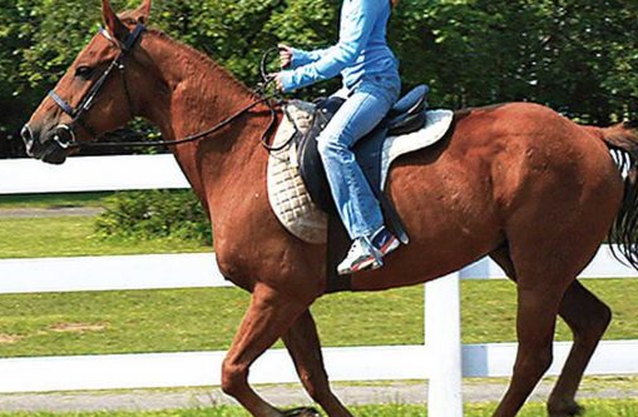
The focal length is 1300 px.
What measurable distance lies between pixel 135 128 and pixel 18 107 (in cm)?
1790

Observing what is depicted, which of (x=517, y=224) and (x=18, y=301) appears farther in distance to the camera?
(x=18, y=301)

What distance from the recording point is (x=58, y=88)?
21.4 ft

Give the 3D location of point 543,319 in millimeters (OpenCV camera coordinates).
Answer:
(1123, 559, 6620)

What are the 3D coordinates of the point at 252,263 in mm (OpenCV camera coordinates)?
(-326, 271, 6372)

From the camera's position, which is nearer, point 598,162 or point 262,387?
point 598,162

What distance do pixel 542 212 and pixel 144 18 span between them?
2273 mm

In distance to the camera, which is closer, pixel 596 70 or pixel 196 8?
pixel 196 8

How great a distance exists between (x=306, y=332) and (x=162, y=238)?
1287cm

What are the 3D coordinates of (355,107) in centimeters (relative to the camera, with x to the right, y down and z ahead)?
(18, -49, 631)

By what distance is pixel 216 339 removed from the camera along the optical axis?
12092mm

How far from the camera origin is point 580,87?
24.6m

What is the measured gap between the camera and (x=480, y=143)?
21.6ft

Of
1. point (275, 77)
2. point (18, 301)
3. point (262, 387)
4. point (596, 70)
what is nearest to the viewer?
point (275, 77)

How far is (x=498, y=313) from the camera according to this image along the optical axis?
1374 centimetres

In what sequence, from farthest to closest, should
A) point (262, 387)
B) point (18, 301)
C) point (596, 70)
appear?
1. point (596, 70)
2. point (18, 301)
3. point (262, 387)

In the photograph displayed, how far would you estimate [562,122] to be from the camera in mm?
6708

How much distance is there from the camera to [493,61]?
1931cm

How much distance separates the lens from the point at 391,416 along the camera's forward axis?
7677 millimetres

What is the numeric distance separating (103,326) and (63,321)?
0.67 metres

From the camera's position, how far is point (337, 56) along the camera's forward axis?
20.6 feet

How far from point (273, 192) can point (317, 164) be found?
0.84 feet

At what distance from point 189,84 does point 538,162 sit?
5.97 feet
